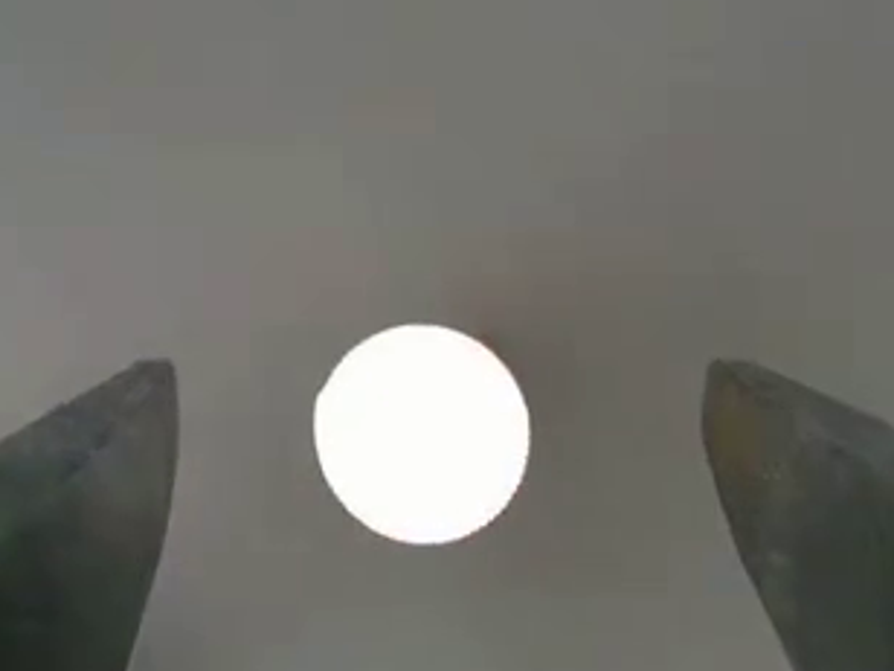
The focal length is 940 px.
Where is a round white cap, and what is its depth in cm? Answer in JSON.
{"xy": [425, 437], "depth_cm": 11.8}
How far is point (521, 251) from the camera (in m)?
0.180
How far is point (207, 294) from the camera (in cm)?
19.0
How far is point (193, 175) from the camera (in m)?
0.192
